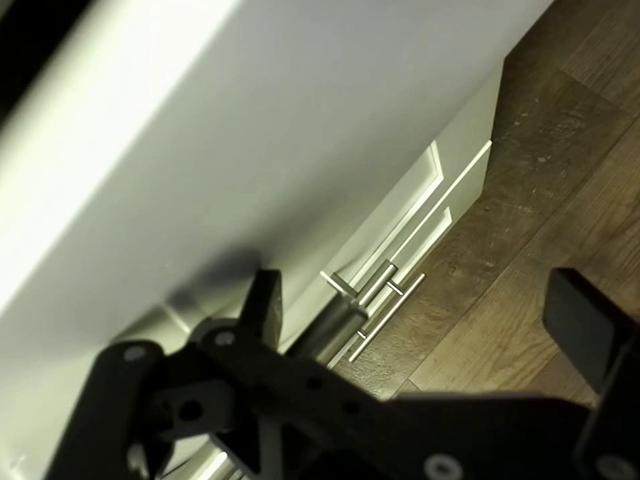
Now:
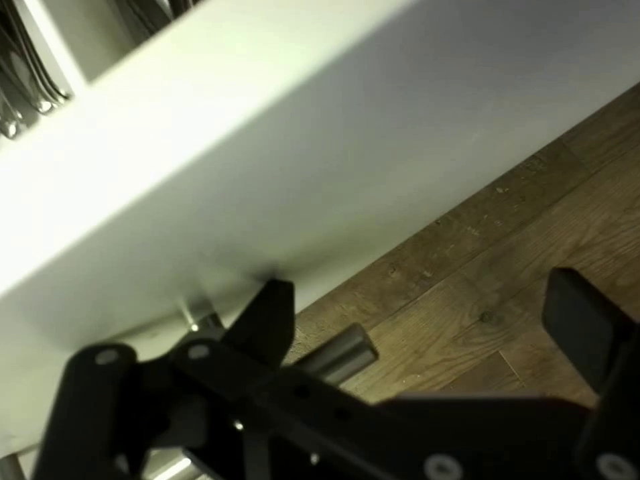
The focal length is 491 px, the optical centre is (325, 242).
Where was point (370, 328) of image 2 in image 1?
[446, 332]
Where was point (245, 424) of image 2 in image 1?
on the gripper
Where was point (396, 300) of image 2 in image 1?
[464, 299]
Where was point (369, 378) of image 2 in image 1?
[459, 382]
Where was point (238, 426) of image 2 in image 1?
on the gripper
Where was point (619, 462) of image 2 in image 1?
on the gripper
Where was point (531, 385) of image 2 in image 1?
hidden
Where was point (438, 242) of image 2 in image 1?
[492, 229]
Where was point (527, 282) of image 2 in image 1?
[596, 247]
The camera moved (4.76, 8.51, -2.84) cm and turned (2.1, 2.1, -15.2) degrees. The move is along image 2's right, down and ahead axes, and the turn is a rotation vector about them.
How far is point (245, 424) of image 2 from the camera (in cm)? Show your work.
Same point in image 1: it moves with the camera, so can't triangulate
Depth by eye ≈ 10.2 cm
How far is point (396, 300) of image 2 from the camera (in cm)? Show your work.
Same point in image 1: (464, 299)
Lens distortion: small
Without the rotation = (464, 299) rotated by (-2.1, -2.1, 15.2) degrees = (424, 349)
Disparity in y = 349 − 300 = 49 px
Pixels from centre = 349 − 242 = 107 px
Depth = (focal length × move down − pixels from centre × move ahead) / disparity = (491 × 8.51 − 107 × (-2.84)) / 49 = (4178.41 − (-303.88)) / 49 = 4482.29 / 49 = 91.5 cm
